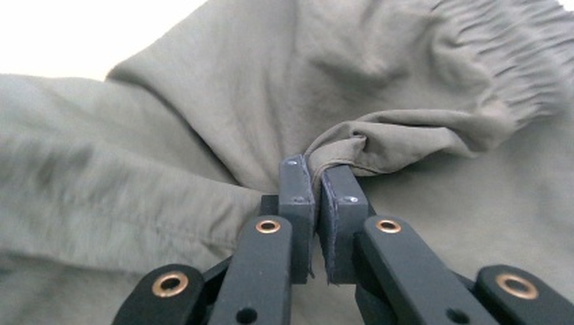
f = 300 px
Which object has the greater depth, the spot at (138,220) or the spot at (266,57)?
The spot at (266,57).
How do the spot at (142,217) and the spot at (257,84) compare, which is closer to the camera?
The spot at (142,217).
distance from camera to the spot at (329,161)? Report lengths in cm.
11.2 cm.
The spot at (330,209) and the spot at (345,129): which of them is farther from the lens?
The spot at (345,129).
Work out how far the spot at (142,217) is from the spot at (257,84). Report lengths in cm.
9.2 cm.
